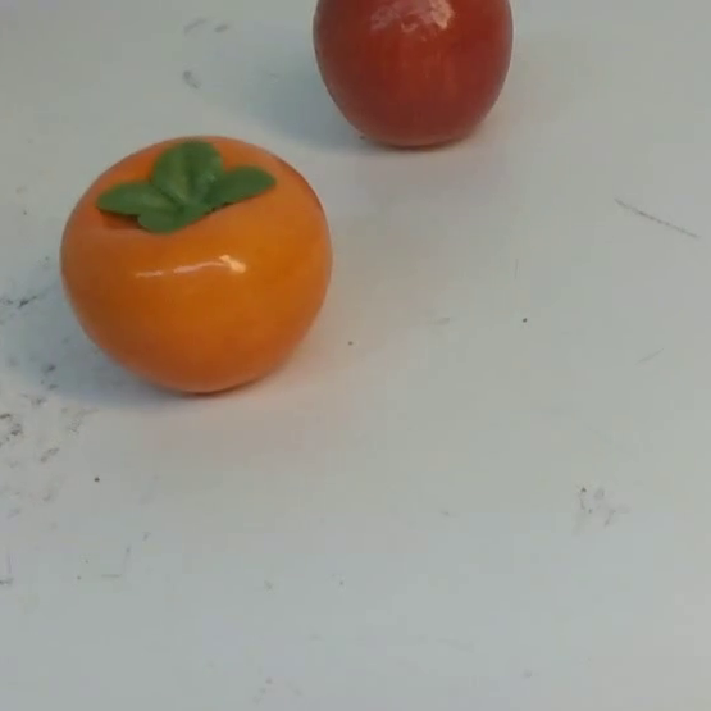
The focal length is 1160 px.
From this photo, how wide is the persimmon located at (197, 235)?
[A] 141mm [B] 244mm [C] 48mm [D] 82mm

D

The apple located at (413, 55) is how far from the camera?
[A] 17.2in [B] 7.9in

A

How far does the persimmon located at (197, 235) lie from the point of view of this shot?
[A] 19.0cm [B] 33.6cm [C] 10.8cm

B

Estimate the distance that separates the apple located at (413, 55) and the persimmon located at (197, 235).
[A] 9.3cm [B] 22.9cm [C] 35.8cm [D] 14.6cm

D

